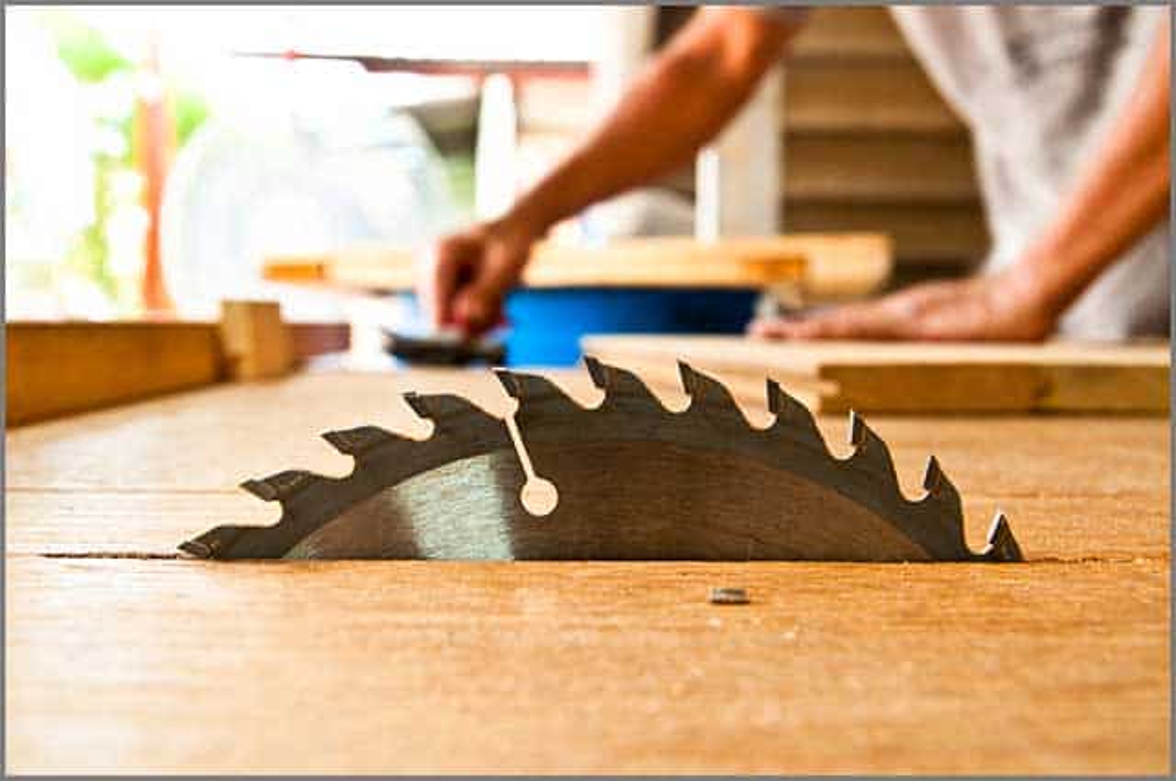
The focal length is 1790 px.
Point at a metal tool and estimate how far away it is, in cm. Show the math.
Location: (607, 491)
Endpoints: (188, 543), (996, 513)
Apparent span = √((996 - 188)² + (543 - 513)²) = 809 px
Real span ≈ 18.5 cm
Depth = focal length × real span / apparent span = 1790 × 18.5 / 809 = 40.9 cm
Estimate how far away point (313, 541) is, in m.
0.409
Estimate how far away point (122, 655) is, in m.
0.375
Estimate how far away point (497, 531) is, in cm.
41.1
